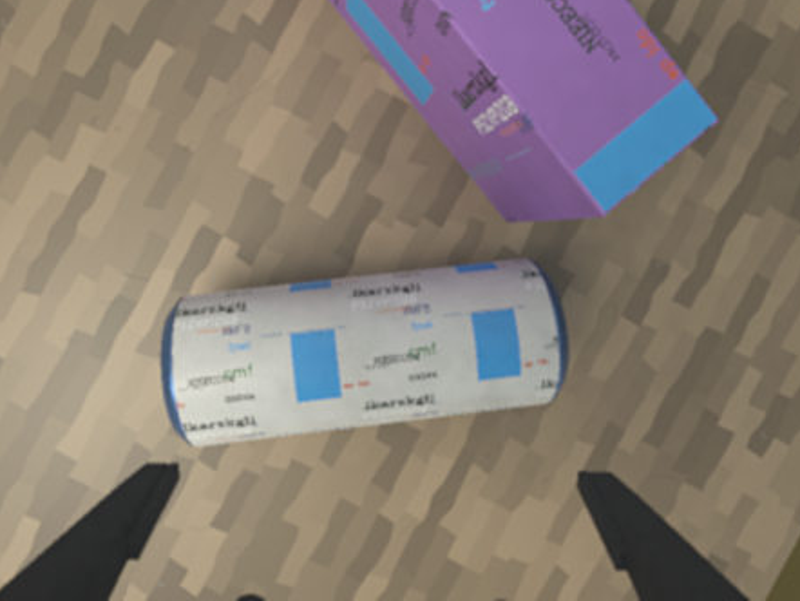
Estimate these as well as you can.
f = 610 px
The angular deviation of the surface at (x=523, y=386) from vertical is 56°.
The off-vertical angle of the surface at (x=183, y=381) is 86°.
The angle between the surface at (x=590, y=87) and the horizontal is 0°.
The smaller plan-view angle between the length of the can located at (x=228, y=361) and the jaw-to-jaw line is 7°.
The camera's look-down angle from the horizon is 81°.
